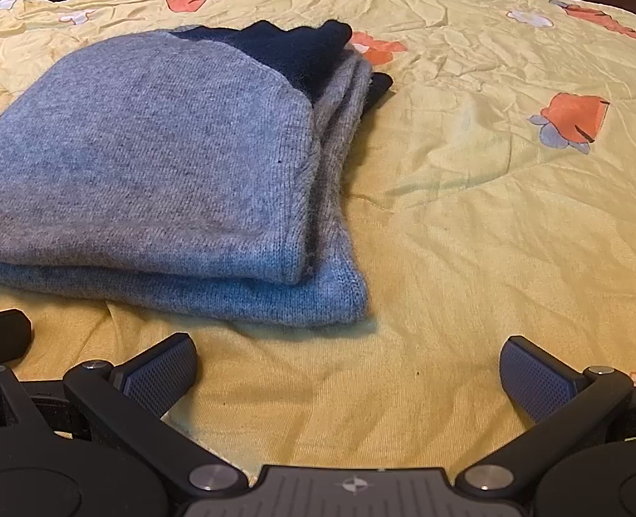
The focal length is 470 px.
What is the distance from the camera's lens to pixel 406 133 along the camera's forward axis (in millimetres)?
252

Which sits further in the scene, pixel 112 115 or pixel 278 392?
pixel 112 115

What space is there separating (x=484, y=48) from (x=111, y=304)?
378 millimetres

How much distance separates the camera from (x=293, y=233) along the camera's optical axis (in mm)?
146

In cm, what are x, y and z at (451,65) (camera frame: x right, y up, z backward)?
(10.6, 15.5, -34.3)

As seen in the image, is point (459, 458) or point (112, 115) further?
point (112, 115)

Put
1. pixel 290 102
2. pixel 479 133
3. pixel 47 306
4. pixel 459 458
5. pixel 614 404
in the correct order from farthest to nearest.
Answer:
pixel 479 133 → pixel 290 102 → pixel 47 306 → pixel 459 458 → pixel 614 404

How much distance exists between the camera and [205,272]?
0.15 m

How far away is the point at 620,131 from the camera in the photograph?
25.0 cm

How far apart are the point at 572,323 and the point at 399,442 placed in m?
0.08

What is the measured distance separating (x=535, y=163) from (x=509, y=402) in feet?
0.48

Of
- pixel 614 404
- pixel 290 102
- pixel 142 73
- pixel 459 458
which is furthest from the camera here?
pixel 142 73

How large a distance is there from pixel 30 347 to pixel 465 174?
0.21m

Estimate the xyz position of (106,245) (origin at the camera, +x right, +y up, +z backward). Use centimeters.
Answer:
(-7.5, 0.4, -15.4)

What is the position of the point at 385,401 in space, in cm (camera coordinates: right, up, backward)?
(2.0, -4.3, -13.5)

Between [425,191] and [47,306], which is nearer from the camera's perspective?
[47,306]

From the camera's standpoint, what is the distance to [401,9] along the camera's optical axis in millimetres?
479

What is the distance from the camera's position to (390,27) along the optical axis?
42.2 centimetres

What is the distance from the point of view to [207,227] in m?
0.16

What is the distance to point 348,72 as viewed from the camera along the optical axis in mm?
253

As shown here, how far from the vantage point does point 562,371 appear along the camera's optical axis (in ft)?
0.31

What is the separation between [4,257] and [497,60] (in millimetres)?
380

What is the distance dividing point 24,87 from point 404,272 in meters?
0.39
